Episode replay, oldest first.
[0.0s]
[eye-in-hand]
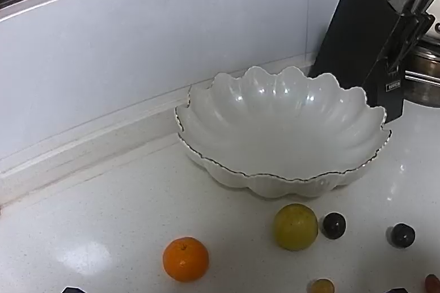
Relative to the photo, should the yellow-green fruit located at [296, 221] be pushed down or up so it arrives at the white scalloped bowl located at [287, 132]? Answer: up
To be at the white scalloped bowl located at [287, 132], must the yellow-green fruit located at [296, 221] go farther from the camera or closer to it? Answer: farther
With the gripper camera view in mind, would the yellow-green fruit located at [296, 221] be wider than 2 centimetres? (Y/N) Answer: Y
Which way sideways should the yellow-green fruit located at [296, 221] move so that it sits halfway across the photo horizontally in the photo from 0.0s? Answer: left
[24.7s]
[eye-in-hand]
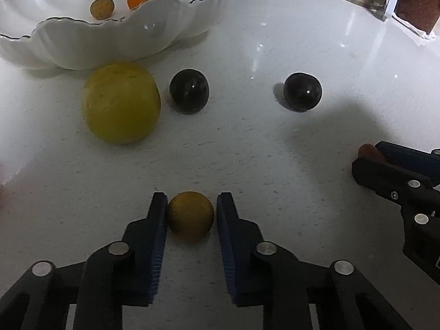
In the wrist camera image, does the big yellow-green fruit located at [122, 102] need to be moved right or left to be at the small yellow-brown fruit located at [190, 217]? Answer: right
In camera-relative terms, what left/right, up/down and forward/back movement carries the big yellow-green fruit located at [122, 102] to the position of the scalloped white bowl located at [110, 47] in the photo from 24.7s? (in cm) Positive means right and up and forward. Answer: [-1.6, 4.0, 2.4]
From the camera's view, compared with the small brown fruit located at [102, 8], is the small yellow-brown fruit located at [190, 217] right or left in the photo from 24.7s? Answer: right
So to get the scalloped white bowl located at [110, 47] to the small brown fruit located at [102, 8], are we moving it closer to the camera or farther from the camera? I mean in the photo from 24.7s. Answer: farther
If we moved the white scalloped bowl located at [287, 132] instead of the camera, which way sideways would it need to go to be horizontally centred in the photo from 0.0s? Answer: left
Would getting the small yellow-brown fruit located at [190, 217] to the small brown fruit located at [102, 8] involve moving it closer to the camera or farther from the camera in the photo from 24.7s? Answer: farther
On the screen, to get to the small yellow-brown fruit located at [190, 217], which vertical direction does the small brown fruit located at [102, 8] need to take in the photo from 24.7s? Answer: down
